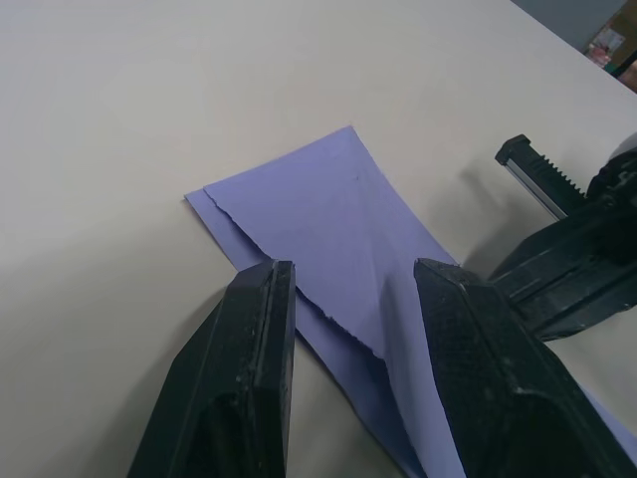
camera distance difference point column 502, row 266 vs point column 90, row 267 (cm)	3
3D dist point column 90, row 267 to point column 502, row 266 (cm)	12
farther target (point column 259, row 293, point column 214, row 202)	point column 214, row 202
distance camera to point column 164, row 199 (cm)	11
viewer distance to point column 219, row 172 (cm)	12
